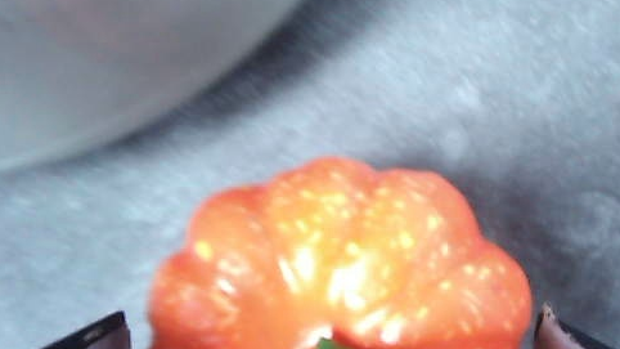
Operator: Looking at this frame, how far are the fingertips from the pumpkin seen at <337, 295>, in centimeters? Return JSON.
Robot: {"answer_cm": 3.1}
